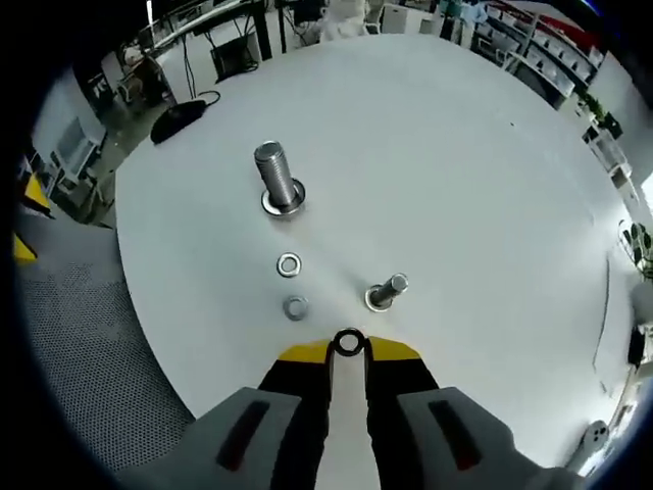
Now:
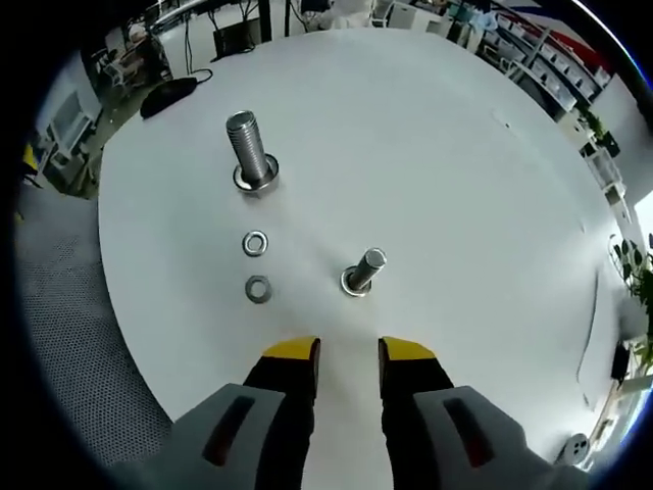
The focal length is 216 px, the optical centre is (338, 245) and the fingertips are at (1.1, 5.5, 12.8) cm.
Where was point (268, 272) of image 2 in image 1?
[302, 291]
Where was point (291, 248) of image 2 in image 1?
[322, 268]
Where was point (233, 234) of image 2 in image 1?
[265, 257]
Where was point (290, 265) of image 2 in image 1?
[321, 285]
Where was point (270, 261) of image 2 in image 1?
[304, 281]
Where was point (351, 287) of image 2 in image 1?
[374, 303]
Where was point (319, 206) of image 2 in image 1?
[344, 226]
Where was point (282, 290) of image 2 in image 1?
[315, 308]
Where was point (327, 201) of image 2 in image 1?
[350, 221]
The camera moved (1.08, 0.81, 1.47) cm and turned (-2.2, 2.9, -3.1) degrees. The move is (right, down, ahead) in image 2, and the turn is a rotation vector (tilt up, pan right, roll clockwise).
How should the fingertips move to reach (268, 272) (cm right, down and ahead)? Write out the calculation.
In image 1: (302, 291)
Lens distortion: too large to triangulate
Estimated depth ≈ 14.0 cm
Right of the camera ≈ -4.8 cm
Down from the camera ≈ 1.8 cm
Offset = (right, down, depth) - fingertips = (-4.8, 1.8, 14.0) - (1.1, 5.5, 12.8) = (-5.9, -3.7, 1.2) cm
Between the fingers? no
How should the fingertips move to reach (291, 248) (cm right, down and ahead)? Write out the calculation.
In image 1: (322, 268)
Lens distortion: small
With the camera's turn undone = (322, 268) rotated by (2.2, -2.9, 3.1) degrees = (310, 259)
Shift in x = 310 - 291 = 19 px
Pixels from centre = 310 - 338 = -28 px
Depth = (focal length · move right - pixels from centre · move ahead) / shift = (216 · 1.08 - (-28) · 1.47) / 19 = (233.28 - (-41.16)) / 19 = 274.44 / 19 = 14.4 cm
Right of the camera = (x - centre x) · depth / focal length = (291 - 338) · 14.4 / 216 = -3.1 cm
Down from the camera = (y - centre y) · depth / focal length = (248 - 245) · 14.4 / 216 = 0.2 cm
Offset = (right, down, depth) - fingertips = (-3.1, 0.2, 14.4) - (1.1, 5.5, 12.8) = (-4.2, -5.3, 1.6) cm
Between the fingers? no
